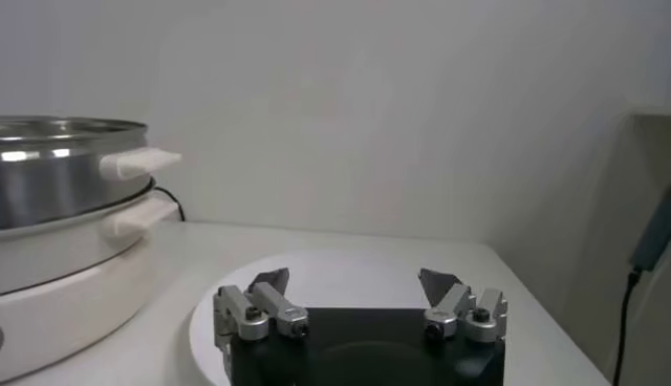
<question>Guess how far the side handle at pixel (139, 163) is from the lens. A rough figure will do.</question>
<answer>about 339 mm</answer>
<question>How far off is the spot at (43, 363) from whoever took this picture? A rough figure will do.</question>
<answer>about 321 mm</answer>
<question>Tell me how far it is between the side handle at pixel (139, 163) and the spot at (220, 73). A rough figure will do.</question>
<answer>about 357 mm</answer>
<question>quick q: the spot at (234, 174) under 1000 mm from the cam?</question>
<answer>yes</answer>
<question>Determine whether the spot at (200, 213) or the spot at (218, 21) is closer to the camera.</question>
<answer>the spot at (218, 21)</answer>
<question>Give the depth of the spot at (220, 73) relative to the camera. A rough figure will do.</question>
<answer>about 639 mm</answer>
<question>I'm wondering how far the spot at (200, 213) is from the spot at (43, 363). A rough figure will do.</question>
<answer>about 411 mm</answer>
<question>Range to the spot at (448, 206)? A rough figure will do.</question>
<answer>about 674 mm</answer>
